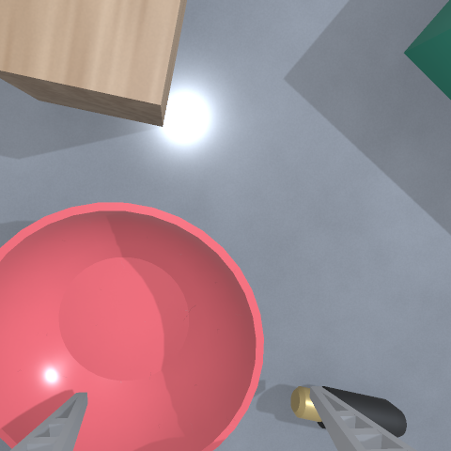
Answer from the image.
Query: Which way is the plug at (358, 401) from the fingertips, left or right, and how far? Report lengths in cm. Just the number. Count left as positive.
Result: -7.3
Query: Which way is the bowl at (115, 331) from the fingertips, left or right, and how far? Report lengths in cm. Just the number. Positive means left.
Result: 3.8
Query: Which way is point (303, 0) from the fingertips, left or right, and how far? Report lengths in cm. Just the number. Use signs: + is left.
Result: -4.4
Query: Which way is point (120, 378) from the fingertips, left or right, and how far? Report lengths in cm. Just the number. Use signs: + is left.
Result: 3.6
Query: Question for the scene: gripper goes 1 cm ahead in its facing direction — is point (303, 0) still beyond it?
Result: yes
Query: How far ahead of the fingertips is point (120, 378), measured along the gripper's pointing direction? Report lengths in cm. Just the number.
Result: 1.2
